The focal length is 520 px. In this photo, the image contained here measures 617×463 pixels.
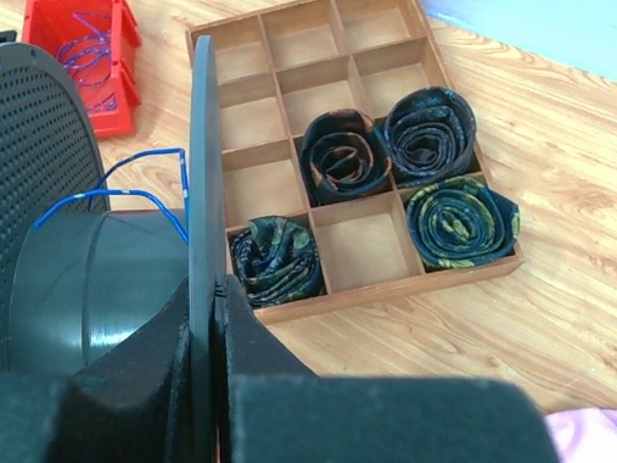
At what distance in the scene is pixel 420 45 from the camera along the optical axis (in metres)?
0.58

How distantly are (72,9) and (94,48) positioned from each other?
0.05 m

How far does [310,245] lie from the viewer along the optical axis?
18.58 inches

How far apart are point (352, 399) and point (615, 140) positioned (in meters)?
0.63

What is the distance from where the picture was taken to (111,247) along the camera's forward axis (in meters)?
0.16

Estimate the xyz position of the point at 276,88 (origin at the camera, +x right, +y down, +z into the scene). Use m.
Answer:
(-0.035, -0.153, 0.558)

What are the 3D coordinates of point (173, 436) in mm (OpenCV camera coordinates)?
(-17, 26, 65)

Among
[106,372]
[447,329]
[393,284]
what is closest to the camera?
[106,372]

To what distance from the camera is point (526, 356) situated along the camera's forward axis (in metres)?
0.51

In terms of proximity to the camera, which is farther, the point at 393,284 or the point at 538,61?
the point at 538,61

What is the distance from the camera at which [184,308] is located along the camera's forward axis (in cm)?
11.0

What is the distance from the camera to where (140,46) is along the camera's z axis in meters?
0.64

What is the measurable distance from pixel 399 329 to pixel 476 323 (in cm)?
7.0

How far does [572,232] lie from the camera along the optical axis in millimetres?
544

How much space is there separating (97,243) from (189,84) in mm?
500

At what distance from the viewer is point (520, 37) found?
60.9cm

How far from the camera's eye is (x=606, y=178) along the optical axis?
561 millimetres

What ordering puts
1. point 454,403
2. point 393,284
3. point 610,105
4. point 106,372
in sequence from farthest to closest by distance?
point 610,105 → point 393,284 → point 106,372 → point 454,403

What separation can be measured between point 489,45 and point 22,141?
0.58 metres

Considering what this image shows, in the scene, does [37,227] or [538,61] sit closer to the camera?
[37,227]

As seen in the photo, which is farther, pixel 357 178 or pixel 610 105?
pixel 610 105

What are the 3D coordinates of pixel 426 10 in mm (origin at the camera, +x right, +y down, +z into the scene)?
(138, -262, 637)

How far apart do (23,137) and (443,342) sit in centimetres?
43.7
